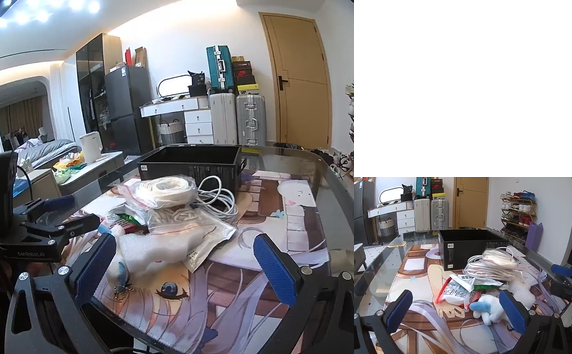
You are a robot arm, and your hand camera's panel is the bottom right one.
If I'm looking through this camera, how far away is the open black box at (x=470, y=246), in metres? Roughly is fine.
0.23 metres.
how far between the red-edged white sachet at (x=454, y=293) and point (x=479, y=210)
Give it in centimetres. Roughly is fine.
271 centimetres.
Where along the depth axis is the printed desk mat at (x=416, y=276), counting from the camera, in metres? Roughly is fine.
0.22 metres.
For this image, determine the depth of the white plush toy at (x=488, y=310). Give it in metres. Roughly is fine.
0.13 metres.
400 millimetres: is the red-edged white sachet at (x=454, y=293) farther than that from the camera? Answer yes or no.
No.
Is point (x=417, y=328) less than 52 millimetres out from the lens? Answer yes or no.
No.
